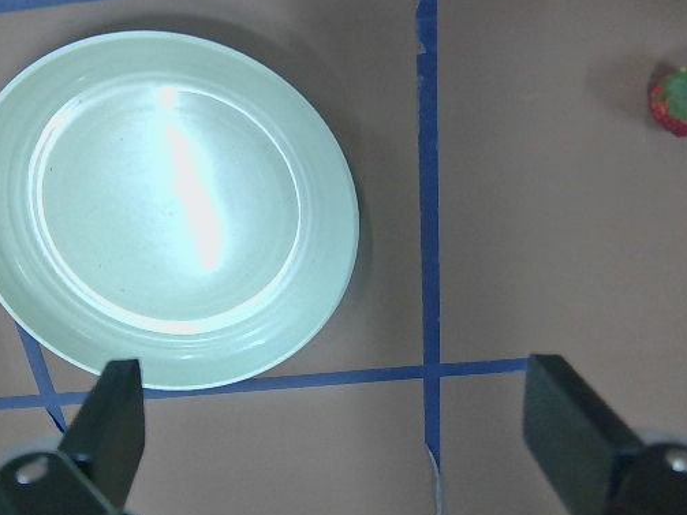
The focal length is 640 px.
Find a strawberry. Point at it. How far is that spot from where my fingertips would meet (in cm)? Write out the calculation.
Where the fingertips would meet: at (332, 372), depth ≈ 15.9 cm
Strawberry: at (680, 96), depth ≈ 28.8 cm
Ahead = object depth - fingertip depth = 28.8 - 15.9 = 12.9 cm
Right of the fingertips ≈ 16.7 cm
Down from the fingertips ≈ -9.3 cm
Straight-line distance = sqrt(ahead^2 + right^2 + down^2) = sqrt(12.9^2 + 16.7^2 + (-9.3)^2) = 23.1 cm
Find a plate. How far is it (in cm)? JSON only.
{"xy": [161, 204], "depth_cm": 33.5}
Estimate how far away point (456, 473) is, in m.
0.420
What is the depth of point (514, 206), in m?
0.338
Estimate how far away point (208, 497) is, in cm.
43.6
